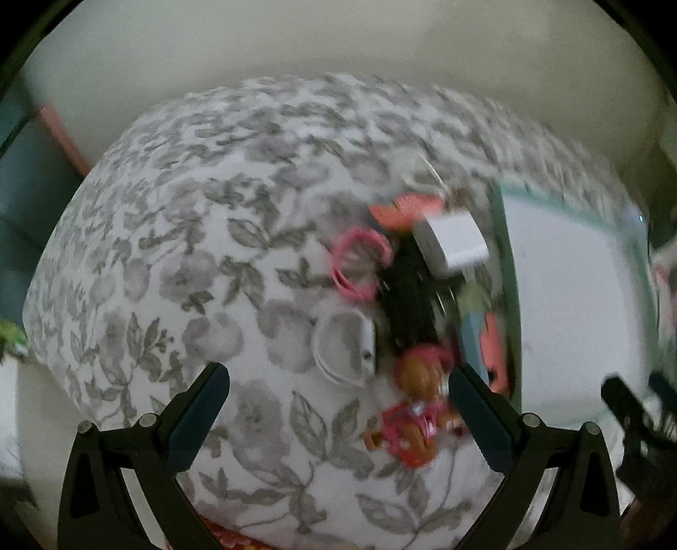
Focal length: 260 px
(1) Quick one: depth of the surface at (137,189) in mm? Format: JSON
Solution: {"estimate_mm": 303}
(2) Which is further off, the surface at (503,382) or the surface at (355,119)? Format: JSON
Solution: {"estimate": "surface at (355,119)"}
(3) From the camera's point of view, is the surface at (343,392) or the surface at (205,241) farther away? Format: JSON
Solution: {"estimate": "surface at (205,241)"}
